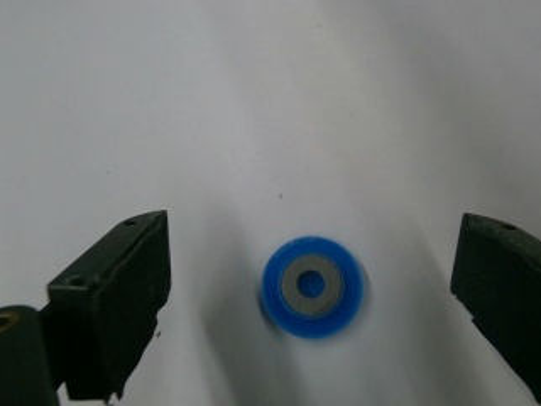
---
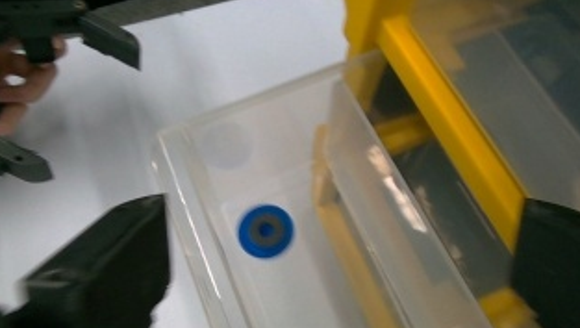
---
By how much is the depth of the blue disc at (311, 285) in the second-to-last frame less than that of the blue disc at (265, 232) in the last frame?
89 mm
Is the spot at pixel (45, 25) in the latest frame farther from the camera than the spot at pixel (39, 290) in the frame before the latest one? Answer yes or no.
yes
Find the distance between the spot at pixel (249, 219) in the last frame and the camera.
approx. 201 mm
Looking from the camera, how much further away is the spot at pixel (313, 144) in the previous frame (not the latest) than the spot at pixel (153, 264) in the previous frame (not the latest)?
approx. 47 mm
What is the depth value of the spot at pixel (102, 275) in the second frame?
approx. 63 mm
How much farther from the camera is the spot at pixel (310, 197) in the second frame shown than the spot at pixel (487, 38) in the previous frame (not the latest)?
215 mm
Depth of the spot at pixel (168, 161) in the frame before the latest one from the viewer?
approx. 135 mm
